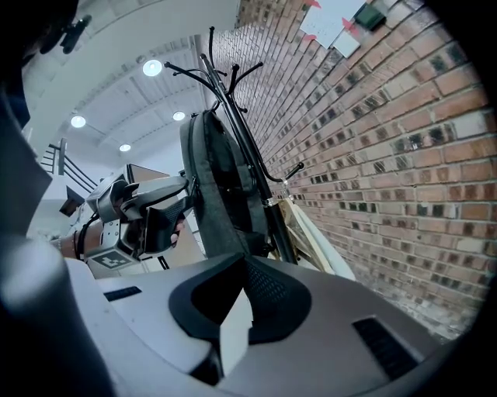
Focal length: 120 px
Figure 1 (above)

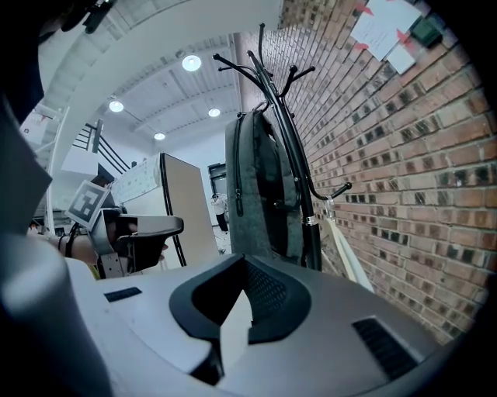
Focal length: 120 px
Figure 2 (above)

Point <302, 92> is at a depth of 71.5 cm.
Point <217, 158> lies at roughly 478.8 cm from the camera.
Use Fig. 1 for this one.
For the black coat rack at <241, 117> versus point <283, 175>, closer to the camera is the black coat rack at <241, 117>.
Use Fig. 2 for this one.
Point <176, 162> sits 134.2 cm from the camera.
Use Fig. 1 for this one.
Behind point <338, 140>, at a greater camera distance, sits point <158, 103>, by 247.3 cm.
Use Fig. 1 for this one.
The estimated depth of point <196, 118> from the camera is 25.2 cm.
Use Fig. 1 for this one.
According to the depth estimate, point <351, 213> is 53.4 cm from the camera.
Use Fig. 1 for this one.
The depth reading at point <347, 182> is 49.9 cm.
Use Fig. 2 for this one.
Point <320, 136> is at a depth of 71.9 cm.
